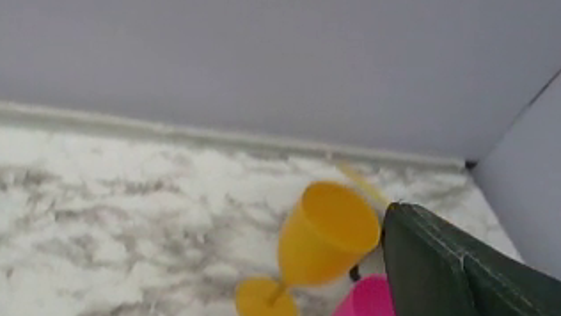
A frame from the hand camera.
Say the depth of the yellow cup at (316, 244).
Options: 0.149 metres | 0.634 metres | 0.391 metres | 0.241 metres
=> 0.634 metres
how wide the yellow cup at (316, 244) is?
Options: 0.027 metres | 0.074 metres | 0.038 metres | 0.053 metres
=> 0.074 metres
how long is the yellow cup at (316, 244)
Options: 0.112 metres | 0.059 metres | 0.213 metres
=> 0.112 metres
